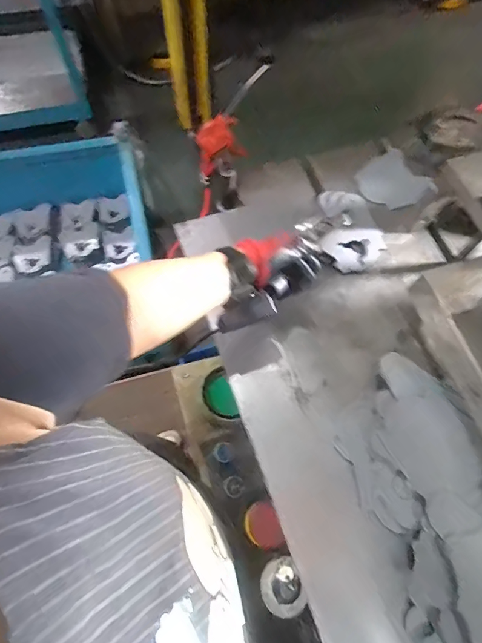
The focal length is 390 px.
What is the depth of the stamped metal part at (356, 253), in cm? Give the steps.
Edge pixels: (320, 247), (387, 247)
Actual size ≈ 10.9 cm
Size in pixels = 387 - 320 = 67 px
Depth = focal length · actual size / size in pixels = 390 · 10.9 / 67 = 63.4 cm
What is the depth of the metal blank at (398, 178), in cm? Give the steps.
Edge pixels: (369, 160), (415, 204)
Actual size ≈ 11.8 cm
Size in pixels = √((415 - 369)² + (204 - 160)²) = 64 px
Depth = focal length · actual size / size in pixels = 390 · 11.8 / 64 = 71.9 cm
